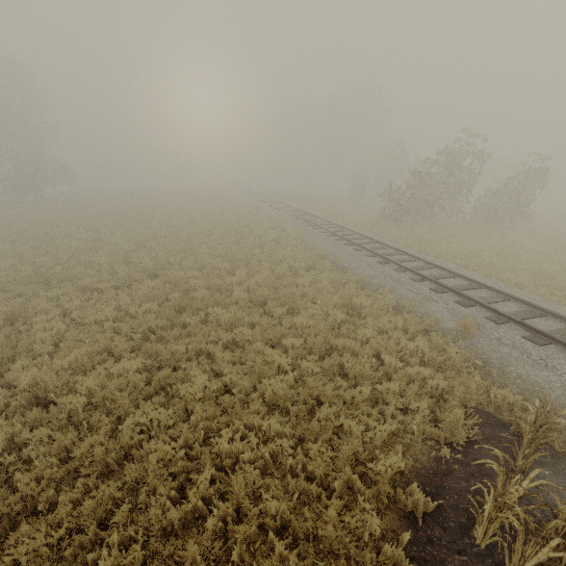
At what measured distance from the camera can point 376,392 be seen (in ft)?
23.2

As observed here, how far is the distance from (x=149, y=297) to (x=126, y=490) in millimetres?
8194

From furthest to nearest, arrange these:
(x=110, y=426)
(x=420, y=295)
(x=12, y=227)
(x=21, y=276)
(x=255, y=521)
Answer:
(x=12, y=227)
(x=21, y=276)
(x=420, y=295)
(x=110, y=426)
(x=255, y=521)

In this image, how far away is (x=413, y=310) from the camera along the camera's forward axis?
35.0 ft

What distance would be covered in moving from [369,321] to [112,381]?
24.1 ft

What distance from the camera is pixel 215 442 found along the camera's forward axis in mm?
5732

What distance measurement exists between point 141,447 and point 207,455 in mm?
1634

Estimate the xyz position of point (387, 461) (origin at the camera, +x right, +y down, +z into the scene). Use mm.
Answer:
(1673, 2862, 4887)

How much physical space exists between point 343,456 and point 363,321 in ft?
17.4

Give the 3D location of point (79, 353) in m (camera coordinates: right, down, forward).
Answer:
(-5.06, 1.76, 7.66)

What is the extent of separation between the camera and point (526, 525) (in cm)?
471

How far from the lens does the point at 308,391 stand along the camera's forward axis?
701cm

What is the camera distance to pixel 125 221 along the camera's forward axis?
86.8 feet

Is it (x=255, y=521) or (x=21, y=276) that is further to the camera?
(x=21, y=276)

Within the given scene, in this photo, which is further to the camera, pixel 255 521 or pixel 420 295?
pixel 420 295

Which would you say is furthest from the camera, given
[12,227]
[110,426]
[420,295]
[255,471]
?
[12,227]

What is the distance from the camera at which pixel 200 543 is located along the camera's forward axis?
4.35m

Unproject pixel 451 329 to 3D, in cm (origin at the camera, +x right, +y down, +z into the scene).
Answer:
(512, 142, 928)

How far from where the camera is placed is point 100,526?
15.3 ft

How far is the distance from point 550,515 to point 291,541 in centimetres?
417

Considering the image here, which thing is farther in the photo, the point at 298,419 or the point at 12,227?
the point at 12,227

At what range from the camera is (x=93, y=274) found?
13990 mm

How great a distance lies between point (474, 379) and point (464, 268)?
10406 millimetres
